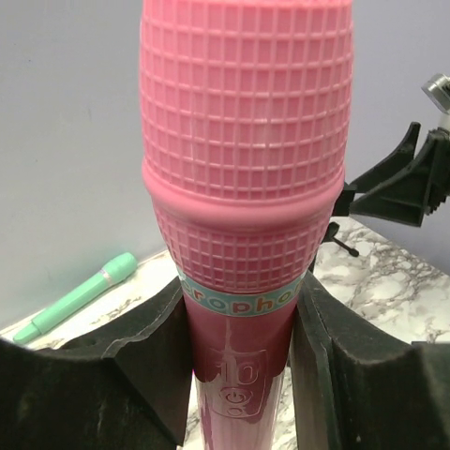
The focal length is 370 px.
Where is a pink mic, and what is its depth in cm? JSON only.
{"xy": [243, 187], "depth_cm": 6.9}
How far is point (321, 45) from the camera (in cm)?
6.1
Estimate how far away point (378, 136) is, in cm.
82.9
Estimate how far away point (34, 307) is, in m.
0.64
